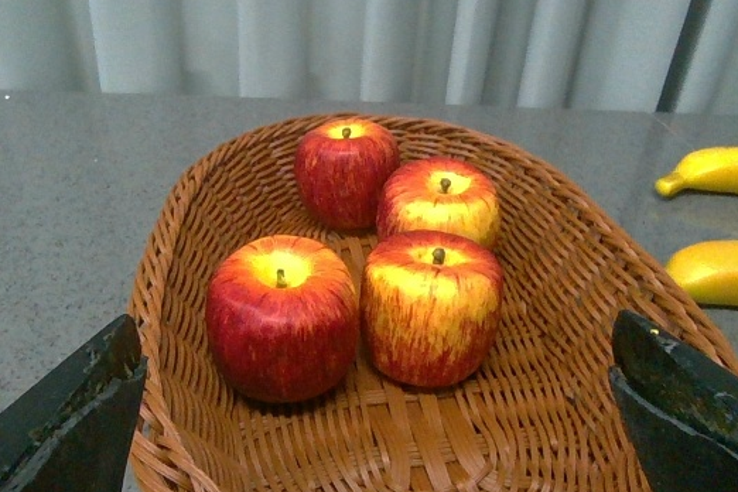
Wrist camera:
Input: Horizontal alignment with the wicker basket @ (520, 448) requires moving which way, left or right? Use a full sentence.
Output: Measured against the claw, the wicker basket @ (520, 448) lies right.
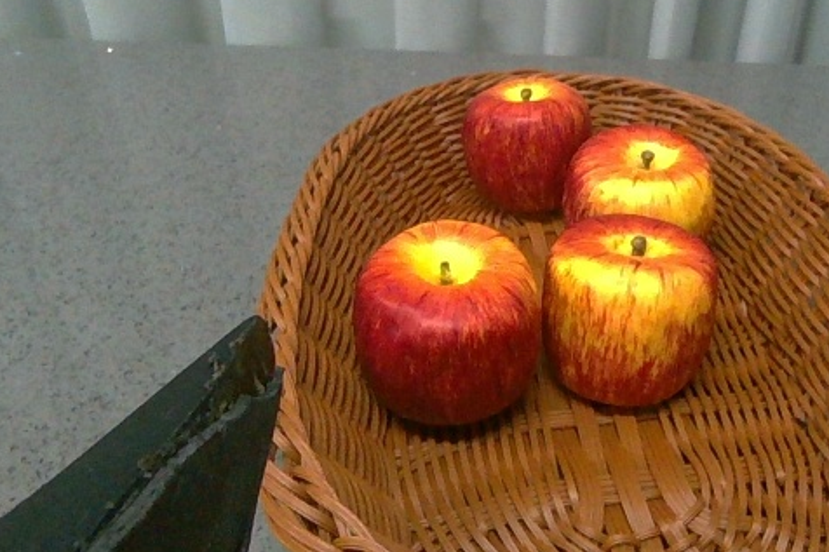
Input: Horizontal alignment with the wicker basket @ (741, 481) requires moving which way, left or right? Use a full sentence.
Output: Measured against the claw, the wicker basket @ (741, 481) lies right.
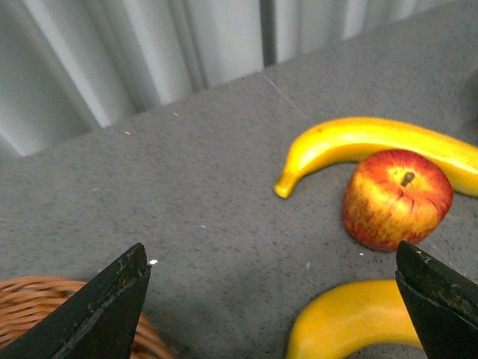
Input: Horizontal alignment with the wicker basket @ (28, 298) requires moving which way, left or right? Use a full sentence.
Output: Measured against the claw, the wicker basket @ (28, 298) lies left.
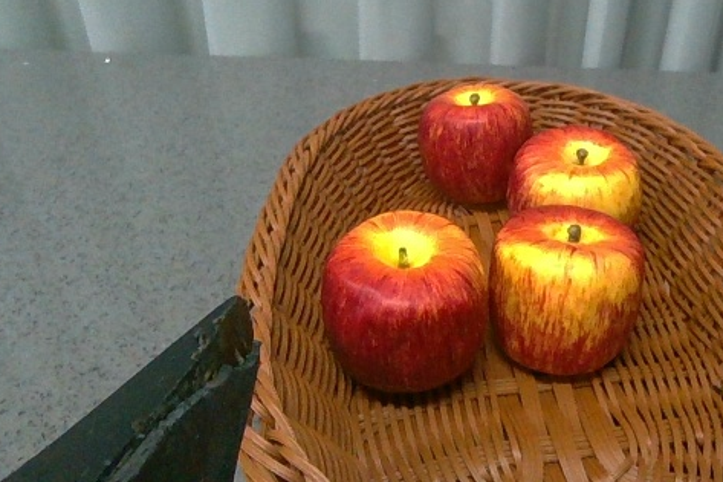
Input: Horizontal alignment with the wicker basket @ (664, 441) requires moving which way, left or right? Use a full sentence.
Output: Measured against the claw, the wicker basket @ (664, 441) lies right.
